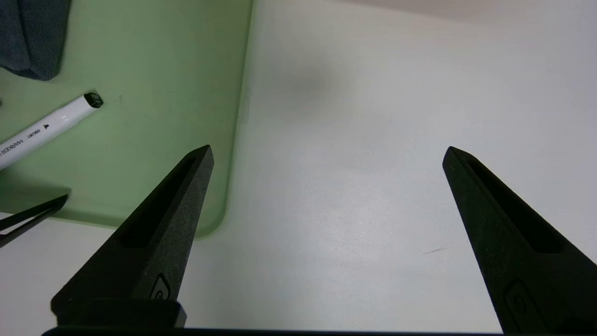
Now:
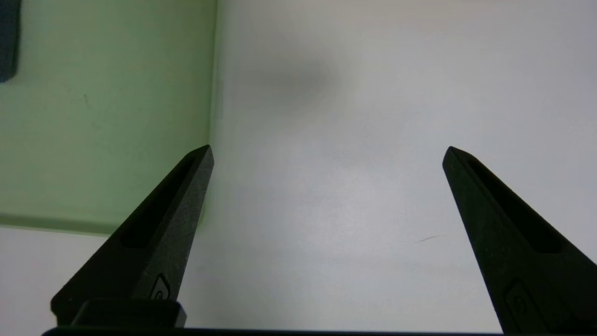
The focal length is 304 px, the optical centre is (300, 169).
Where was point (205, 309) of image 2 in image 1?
[217, 307]
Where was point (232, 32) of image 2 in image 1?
[261, 44]
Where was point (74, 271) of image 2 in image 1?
hidden
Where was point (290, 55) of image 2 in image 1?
[314, 67]
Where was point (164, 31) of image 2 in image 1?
[198, 40]
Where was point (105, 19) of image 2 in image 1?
[144, 26]
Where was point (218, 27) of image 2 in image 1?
[249, 39]
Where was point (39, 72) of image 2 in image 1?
[80, 72]
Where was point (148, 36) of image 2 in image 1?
[183, 44]
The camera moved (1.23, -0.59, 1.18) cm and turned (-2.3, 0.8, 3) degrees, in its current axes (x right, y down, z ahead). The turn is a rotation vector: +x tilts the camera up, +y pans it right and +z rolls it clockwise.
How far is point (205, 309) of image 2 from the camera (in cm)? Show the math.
In image 1: (217, 307)
Lens distortion: small
Without the rotation = (217, 307) rotated by (2.3, -0.8, -3) degrees = (221, 297)
Parallax in x = 221 - 205 = 16 px
Pixels from centre = 221 - 300 = -79 px
Depth = (focal length * move right - pixels from centre * move ahead) / parallax = (304 * 1.23 - (-79) * 1.18) / 16 = (373.92 - (-93.22)) / 16 = 467.14 / 16 = 29.2 cm
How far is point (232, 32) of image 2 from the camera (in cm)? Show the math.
In image 1: (261, 44)
Lens distortion: small
Without the rotation = (261, 44) rotated by (2.3, -0.8, -3) degrees = (249, 32)
Parallax in x = 249 - 232 = 17 px
Pixels from centre = 249 - 300 = -51 px
Depth = (focal length * move right - pixels from centre * move ahead) / parallax = (304 * 1.23 - (-51) * 1.18) / 17 = (373.92 - (-60.18)) / 17 = 434.1 / 17 = 25.5 cm
